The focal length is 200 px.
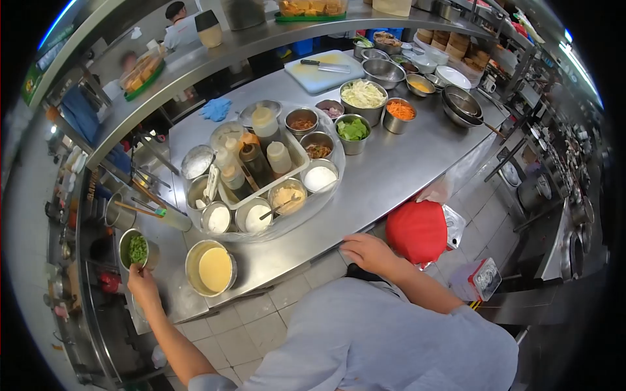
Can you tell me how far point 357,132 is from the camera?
2.156ft

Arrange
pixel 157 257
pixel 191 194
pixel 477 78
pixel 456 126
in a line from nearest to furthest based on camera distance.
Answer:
pixel 157 257 → pixel 191 194 → pixel 456 126 → pixel 477 78

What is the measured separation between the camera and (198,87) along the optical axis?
71.74 inches

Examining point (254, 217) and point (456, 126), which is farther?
point (456, 126)

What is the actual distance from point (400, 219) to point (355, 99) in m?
0.68

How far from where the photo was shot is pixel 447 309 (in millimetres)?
294

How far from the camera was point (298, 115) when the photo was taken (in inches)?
30.42

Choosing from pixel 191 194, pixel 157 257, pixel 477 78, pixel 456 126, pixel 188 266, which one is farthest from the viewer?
pixel 477 78

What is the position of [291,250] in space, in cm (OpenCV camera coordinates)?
(-5.9, 17.5, 65.4)

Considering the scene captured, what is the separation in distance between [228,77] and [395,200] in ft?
6.72

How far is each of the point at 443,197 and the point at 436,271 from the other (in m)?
0.69

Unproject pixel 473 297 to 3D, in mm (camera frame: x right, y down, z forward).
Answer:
(1227, 740, 975)

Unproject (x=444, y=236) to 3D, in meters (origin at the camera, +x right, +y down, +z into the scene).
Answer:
(0.797, 0.225, 0.976)

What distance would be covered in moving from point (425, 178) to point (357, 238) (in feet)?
1.45

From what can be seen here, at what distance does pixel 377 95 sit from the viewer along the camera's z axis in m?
0.70

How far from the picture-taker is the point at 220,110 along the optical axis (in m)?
0.92

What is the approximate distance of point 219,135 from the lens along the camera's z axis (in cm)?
78.8

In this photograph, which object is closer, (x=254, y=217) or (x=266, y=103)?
(x=254, y=217)

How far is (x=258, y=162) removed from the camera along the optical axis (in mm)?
591

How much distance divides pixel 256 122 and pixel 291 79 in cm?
64.7

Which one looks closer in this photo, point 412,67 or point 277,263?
point 277,263

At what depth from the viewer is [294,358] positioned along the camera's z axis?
220mm

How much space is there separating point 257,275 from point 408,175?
2.209 feet
